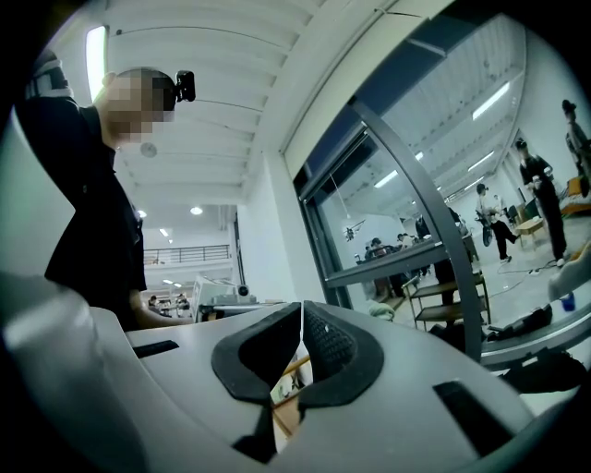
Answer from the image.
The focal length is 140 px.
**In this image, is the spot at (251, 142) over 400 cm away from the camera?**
Nope.

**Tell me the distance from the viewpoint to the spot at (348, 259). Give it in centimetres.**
100 cm.

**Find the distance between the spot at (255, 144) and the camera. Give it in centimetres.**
151 cm.

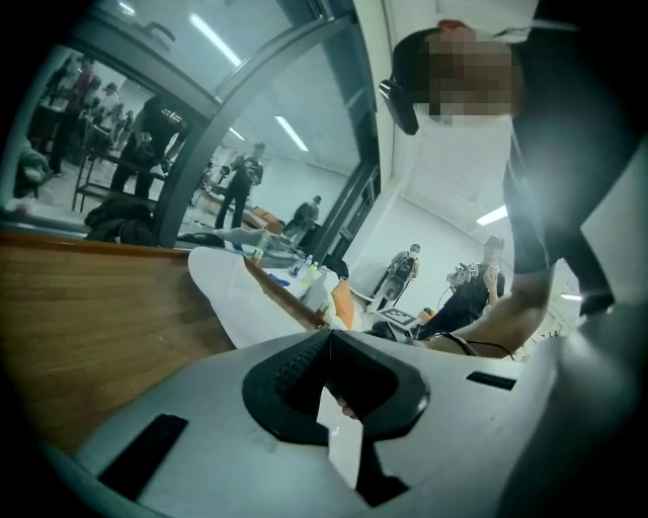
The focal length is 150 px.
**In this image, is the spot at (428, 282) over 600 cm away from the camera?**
Nope.

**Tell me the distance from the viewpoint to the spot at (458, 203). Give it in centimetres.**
248 cm.

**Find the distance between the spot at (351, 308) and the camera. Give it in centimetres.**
140 cm.

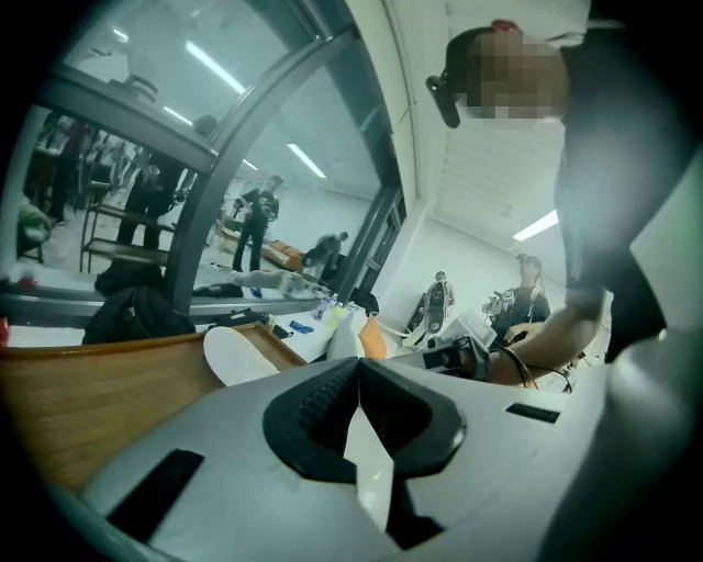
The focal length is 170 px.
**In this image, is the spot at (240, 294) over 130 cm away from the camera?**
Nope.

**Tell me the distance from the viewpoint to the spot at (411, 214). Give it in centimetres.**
275 cm.

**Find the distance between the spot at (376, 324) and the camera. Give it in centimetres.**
162 cm.

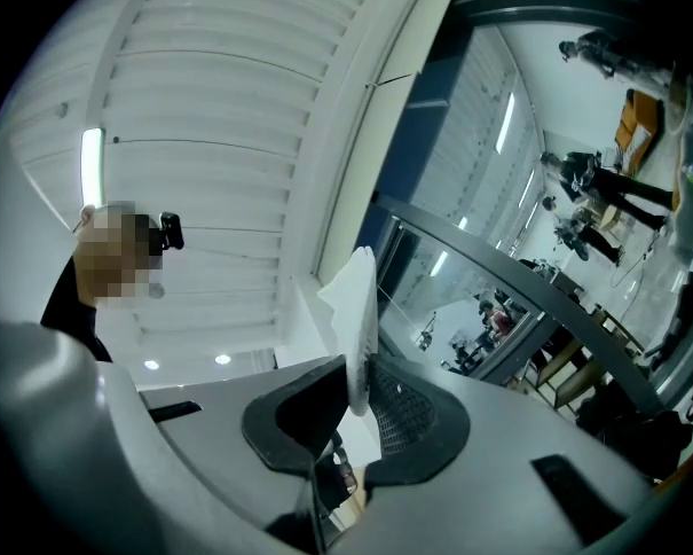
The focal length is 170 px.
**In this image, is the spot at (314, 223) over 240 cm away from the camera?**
Nope.

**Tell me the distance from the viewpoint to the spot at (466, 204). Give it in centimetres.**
249 cm.

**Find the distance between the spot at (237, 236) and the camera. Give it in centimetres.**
148 cm.

